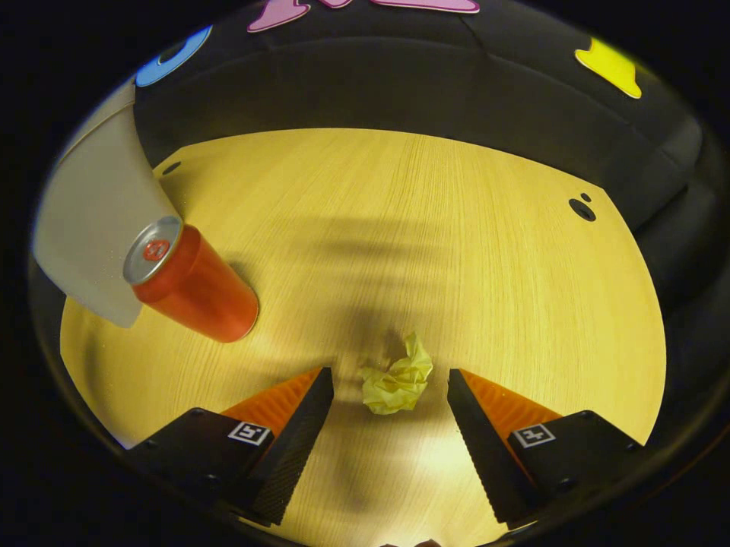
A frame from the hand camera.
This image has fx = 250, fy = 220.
1. what depth is the surface at column 431, row 275 at
[A] 92.3 centimeters [B] 42.2 centimeters [C] 19.3 centimeters [D] 8.8 centimeters
C
2. I want the one farther from the camera, the surface at column 195, row 223 or the can at column 195, row 282.
[A] the can at column 195, row 282 [B] the surface at column 195, row 223
B
3. distance from camera to the surface at column 432, row 219?
[A] 2.5 centimeters [B] 22.7 centimeters [C] 10.8 centimeters [D] 5.2 centimeters
B
4. In this picture, how far from the camera is the surface at column 364, row 439?
[A] 12.6 centimeters [B] 18.9 centimeters
A
5. distance from camera to the surface at column 204, row 280?
[A] 25.0 centimeters [B] 53.1 centimeters [C] 11.8 centimeters [D] 5.6 centimeters
C
6. Can you tell how far the surface at column 435, row 393 is from the camera?
[A] 25.4 centimeters [B] 4.4 centimeters [C] 7.9 centimeters [D] 14.1 centimeters
D
